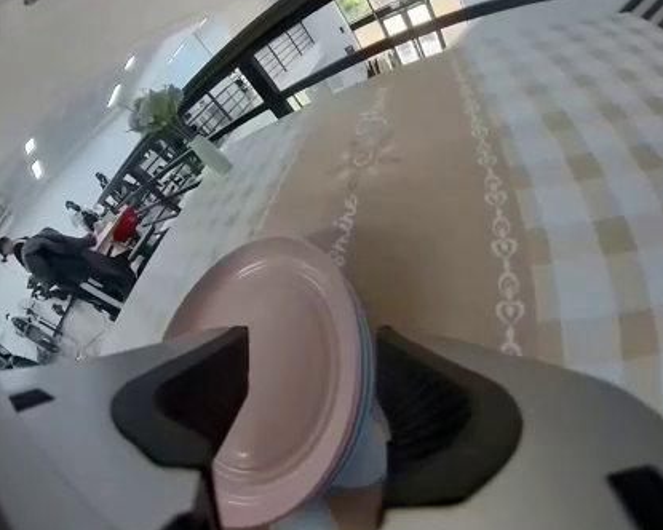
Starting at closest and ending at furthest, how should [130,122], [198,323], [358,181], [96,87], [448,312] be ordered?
1. [448,312]
2. [198,323]
3. [358,181]
4. [130,122]
5. [96,87]

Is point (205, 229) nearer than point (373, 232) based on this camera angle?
No

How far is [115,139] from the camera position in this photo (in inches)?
119.84

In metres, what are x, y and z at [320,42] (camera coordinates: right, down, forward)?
(-0.190, -5.965, 4.849)

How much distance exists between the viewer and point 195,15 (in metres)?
2.355

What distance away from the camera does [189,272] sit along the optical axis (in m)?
0.417

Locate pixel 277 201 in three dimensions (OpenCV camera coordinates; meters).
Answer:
(-0.089, -0.102, 0.379)

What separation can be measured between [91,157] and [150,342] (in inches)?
194.07

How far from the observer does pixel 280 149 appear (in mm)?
490

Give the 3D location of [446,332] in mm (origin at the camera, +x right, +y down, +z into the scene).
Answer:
(83, 51, 172)

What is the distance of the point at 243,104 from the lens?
3897mm

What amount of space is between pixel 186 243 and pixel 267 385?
451mm

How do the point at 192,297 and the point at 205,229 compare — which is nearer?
the point at 192,297

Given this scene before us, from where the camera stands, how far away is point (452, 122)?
26.2 centimetres

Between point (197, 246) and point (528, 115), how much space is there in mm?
578

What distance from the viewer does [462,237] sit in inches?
7.77

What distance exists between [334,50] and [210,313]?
758.5cm

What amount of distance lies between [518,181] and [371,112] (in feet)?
0.944

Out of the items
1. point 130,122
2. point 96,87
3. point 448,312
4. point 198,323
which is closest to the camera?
point 448,312

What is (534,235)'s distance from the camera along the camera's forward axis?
0.536 feet

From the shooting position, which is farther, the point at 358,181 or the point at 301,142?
the point at 301,142

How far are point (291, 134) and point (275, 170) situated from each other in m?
0.126

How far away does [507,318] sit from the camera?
153 mm
